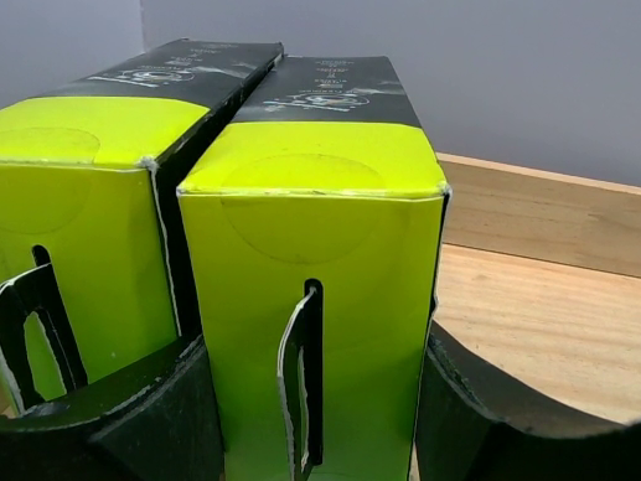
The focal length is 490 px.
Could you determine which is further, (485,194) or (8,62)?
(8,62)

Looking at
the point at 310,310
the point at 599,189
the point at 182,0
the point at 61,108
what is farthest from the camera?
the point at 182,0

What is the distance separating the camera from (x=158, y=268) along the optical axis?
11.1 cm

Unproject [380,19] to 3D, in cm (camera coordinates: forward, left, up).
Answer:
(29.1, -3.5, 13.0)

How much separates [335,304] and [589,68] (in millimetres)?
255

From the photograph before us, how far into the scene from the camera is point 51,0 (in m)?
0.298

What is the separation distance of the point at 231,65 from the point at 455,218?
157 mm

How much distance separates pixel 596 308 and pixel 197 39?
28.9 centimetres

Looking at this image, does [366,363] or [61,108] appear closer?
[366,363]

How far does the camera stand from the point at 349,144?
10.9 cm

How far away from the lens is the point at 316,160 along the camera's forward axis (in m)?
0.099

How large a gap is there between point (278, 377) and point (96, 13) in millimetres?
294

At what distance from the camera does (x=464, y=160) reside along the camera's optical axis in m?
0.274

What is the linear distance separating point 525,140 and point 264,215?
10.20 inches

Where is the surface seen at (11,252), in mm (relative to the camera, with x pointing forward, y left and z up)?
(109, 68, -3)

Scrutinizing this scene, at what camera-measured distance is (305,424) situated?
0.115m

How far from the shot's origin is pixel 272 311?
0.327 ft

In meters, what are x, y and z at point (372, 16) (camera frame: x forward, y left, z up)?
(0.291, -0.031, 0.132)

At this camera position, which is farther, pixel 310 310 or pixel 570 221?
pixel 570 221

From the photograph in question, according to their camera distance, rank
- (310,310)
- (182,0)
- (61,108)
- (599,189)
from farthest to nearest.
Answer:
1. (182,0)
2. (599,189)
3. (61,108)
4. (310,310)

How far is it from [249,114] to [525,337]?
16.6cm

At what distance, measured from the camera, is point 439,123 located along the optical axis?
12.23 inches

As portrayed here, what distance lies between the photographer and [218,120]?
0.138 meters
